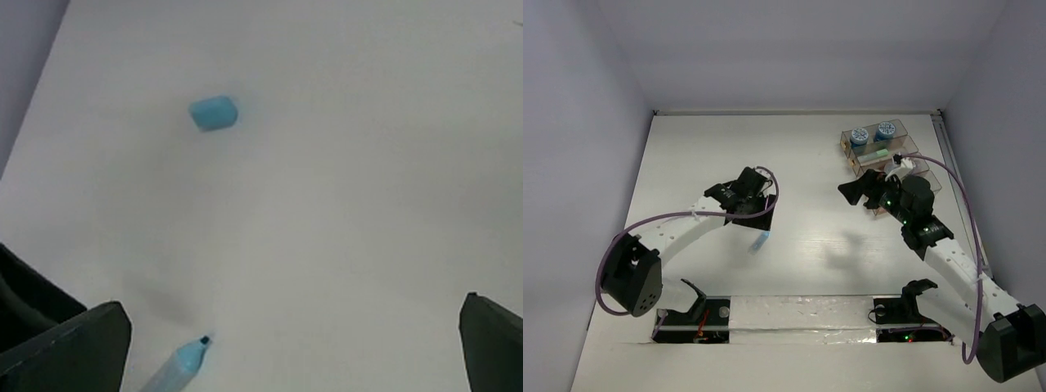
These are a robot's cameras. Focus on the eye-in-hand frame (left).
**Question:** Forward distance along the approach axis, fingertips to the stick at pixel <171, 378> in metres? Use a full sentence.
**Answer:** In the pointing direction, the distance still to close between the jaws and the stick at pixel <171, 378> is 0.115 metres.

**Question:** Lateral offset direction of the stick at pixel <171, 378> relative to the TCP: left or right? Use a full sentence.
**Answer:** With respect to the fingers, the stick at pixel <171, 378> is located on the left.

